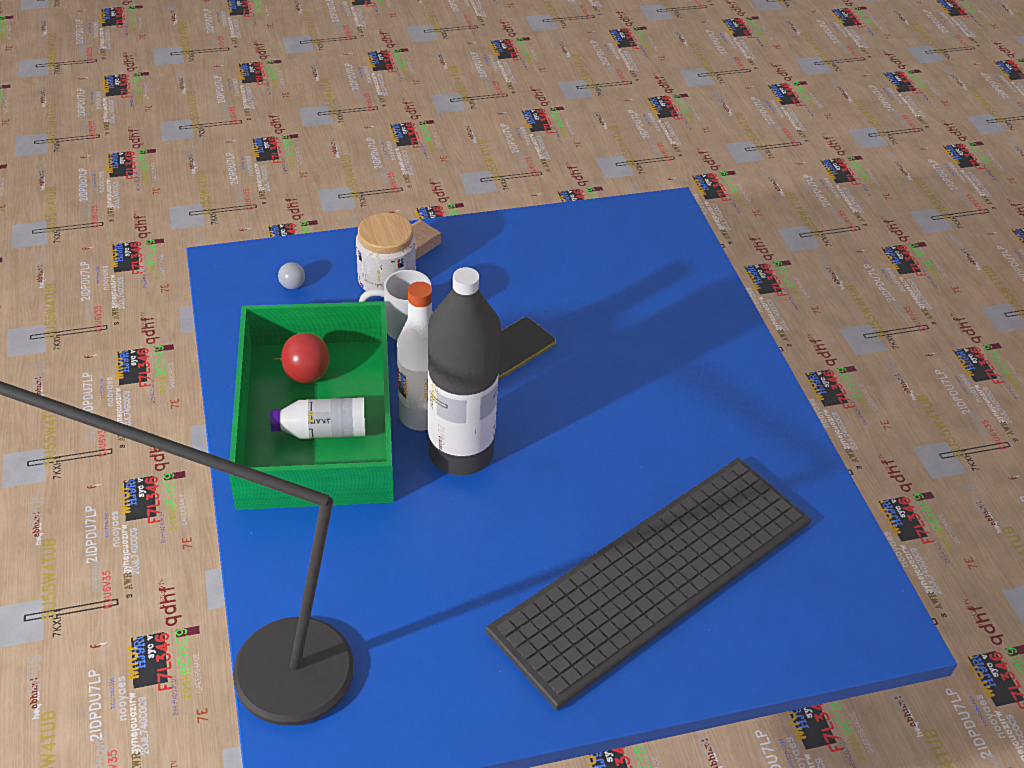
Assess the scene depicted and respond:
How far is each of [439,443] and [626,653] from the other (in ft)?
1.192

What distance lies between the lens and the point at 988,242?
3183mm

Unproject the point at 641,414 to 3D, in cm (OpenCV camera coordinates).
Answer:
(18.0, 4.2, 169.3)

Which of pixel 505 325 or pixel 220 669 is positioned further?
pixel 220 669

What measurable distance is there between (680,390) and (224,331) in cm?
66.4

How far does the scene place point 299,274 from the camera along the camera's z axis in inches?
71.30

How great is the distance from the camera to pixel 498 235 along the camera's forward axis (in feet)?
6.379

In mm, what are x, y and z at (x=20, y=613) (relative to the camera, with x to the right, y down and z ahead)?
(-921, 430, 2279)

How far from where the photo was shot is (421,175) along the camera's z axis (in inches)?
128.38

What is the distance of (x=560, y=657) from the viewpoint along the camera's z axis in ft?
4.602

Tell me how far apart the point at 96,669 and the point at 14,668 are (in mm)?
146

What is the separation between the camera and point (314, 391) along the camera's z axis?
1.689m

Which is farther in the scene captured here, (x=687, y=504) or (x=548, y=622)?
(x=687, y=504)

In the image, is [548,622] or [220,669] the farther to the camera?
[220,669]

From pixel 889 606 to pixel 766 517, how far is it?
183 mm

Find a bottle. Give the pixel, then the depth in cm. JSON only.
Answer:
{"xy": [321, 418], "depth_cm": 159.5}

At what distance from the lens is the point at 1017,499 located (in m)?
2.588

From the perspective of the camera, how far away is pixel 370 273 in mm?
1797
